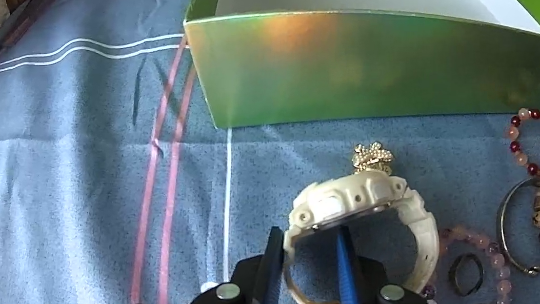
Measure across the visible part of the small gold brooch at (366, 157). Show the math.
Actual size ~ 2.1 cm
Endpoints: (352, 156), (393, 159)
Size in pixels = sqrt((393 - 352)**2 + (159 - 156)**2) = 41 px
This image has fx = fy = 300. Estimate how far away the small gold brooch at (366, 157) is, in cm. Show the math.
Depth = focal length * actual size / size in pixels = 300 * 2.1 / 41 = 15.4 cm
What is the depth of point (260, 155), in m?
0.158
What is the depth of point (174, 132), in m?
0.164
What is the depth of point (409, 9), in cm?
24.1
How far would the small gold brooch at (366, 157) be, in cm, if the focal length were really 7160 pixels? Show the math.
Depth = focal length * actual size / size in pixels = 7160 * 2.1 / 41 = 366.7 cm
